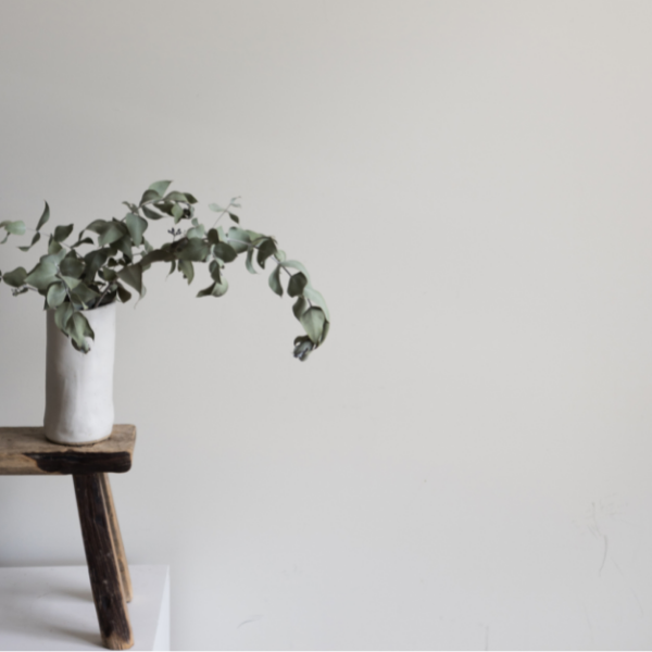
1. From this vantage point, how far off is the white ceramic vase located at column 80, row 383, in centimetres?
128.7 cm
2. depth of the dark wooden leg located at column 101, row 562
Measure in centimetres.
133.1 cm
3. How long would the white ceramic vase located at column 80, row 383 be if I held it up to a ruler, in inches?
7.5 in
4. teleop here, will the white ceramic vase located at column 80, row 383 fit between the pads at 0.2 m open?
yes
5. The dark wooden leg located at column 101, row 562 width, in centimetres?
3.8 cm
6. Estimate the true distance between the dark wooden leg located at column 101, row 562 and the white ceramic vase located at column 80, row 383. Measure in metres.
0.266 m
